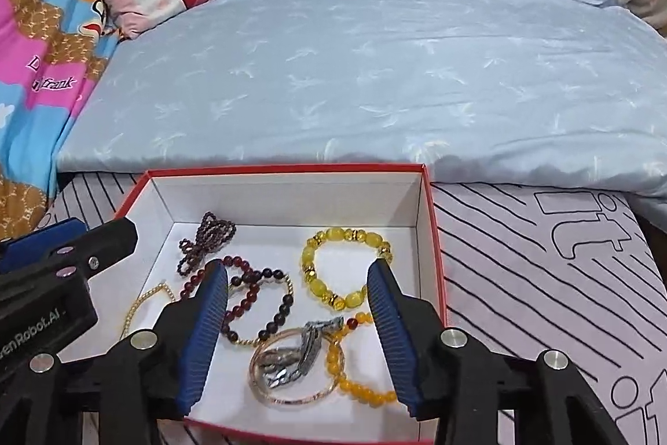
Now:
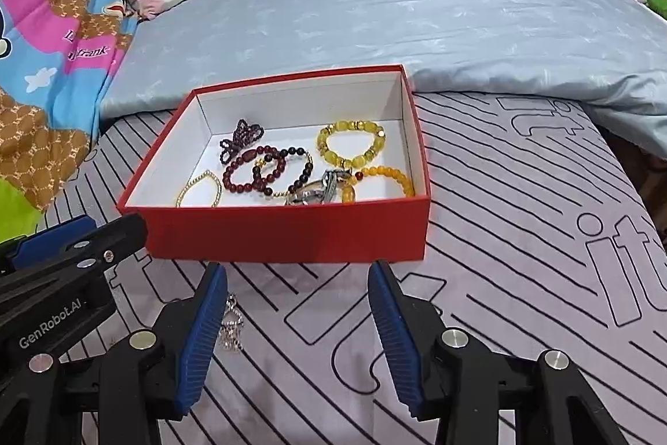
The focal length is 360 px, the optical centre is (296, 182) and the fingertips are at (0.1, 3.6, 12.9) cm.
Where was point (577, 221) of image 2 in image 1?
[612, 390]
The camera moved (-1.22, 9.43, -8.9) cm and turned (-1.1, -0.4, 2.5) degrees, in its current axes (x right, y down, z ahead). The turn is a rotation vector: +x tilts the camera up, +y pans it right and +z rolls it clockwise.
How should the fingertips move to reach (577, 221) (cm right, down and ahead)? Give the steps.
In image 1: (612, 390)
Lens distortion: too large to triangulate
Depth by eye ≈ 22.6 cm
Right of the camera ≈ 22.9 cm
Down from the camera ≈ 3.2 cm
From the fingertips = (right, down, depth) - fingertips = (22.9, 3.2, 22.6) - (0.1, 3.6, 12.9) = (22.8, -0.4, 9.7) cm
Is that point where the fingertips would close? no
